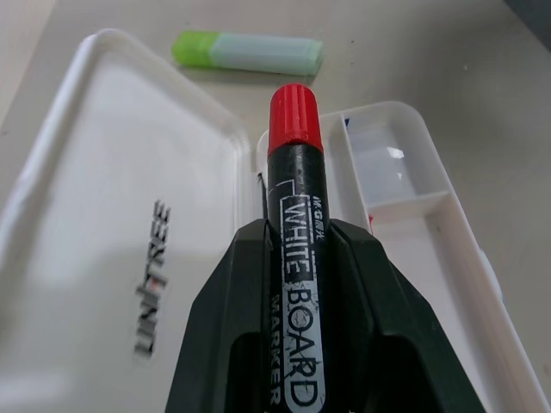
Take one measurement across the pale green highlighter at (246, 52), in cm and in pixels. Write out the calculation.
Real size ≈ 2.6 cm
Edges: (246, 69), (248, 34)
Apparent size = √((248 − 246)² + (69 − 34)²) = 35 px
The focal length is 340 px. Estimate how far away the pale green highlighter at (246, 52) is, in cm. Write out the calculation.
Depth = focal length × real size / apparent size = 340 × 2.6 / 35 = 25.3 cm
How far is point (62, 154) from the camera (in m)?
0.11
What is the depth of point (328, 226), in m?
0.09
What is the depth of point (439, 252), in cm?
15.8
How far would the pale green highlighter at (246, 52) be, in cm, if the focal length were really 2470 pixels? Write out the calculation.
Depth = focal length × real size / apparent size = 2470 × 2.6 / 35 = 183.5 cm
